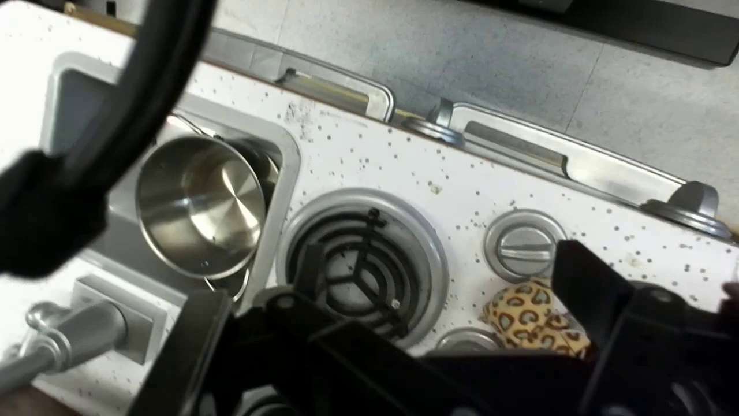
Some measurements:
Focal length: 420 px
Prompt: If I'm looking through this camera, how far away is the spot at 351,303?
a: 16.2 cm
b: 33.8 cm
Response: b: 33.8 cm

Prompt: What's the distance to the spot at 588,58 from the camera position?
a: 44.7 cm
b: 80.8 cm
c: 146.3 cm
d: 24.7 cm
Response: b: 80.8 cm

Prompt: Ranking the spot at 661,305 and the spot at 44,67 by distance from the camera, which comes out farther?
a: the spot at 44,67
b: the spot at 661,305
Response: a: the spot at 44,67

